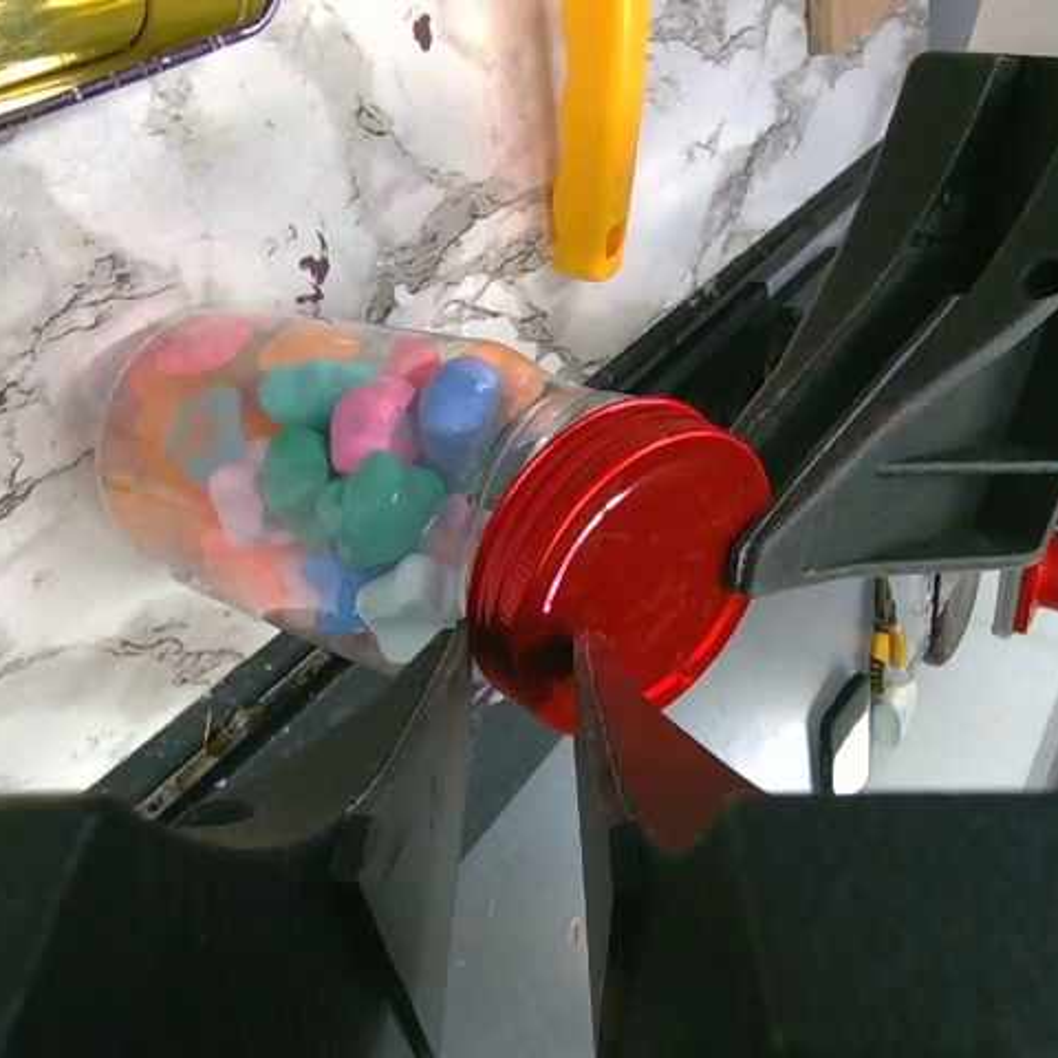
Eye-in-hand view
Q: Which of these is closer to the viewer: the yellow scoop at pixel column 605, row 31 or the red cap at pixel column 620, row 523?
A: the red cap
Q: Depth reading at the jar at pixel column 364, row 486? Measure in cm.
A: 15.4 centimeters
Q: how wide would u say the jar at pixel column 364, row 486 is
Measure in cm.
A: 6.5 centimeters
